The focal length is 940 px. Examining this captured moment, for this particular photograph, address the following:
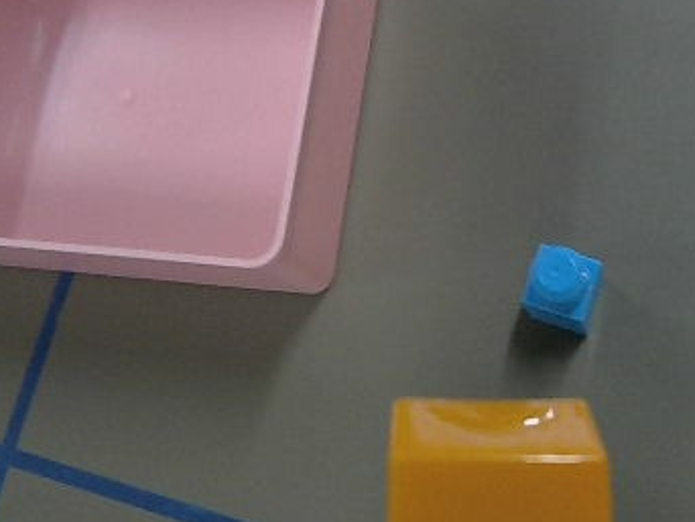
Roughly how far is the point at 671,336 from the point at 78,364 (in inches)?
13.07

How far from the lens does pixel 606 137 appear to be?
0.500 metres

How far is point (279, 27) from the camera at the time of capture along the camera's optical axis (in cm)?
57.7

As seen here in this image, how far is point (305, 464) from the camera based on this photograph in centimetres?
50.5

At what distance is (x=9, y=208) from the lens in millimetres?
601

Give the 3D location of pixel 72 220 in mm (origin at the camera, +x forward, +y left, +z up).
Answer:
(585, 167, 25)

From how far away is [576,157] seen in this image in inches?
19.77

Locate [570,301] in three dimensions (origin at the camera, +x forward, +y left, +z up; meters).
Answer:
(0.436, -0.104, -0.019)

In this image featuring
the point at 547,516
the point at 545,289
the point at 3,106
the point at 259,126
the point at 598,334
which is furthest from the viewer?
the point at 3,106

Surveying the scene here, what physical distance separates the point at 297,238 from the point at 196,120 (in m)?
0.160

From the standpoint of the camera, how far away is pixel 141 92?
59.4 centimetres

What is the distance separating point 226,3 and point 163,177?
120mm

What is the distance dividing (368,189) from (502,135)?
8.2cm

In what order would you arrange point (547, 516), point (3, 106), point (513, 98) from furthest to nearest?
point (3, 106) → point (513, 98) → point (547, 516)

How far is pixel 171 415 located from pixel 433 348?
0.152 meters

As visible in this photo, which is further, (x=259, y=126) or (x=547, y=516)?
(x=259, y=126)

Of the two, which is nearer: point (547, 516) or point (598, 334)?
point (547, 516)

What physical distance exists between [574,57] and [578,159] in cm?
6.1

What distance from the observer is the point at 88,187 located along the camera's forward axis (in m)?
0.587

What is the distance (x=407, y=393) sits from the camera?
498 millimetres

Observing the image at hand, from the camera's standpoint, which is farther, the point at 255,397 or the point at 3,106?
the point at 3,106

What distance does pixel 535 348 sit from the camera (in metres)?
0.483

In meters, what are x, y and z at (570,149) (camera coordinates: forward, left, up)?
(0.504, -0.122, 0.061)
